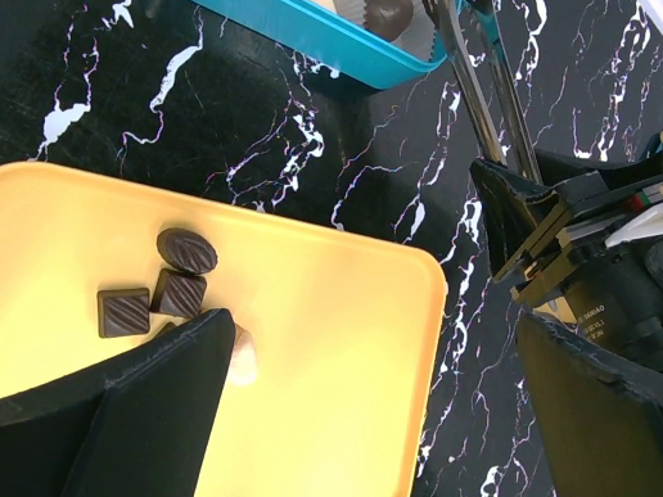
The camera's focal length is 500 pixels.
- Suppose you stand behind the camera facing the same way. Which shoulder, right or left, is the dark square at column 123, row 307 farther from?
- Right.
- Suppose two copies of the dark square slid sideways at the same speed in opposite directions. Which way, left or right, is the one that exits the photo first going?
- Left.
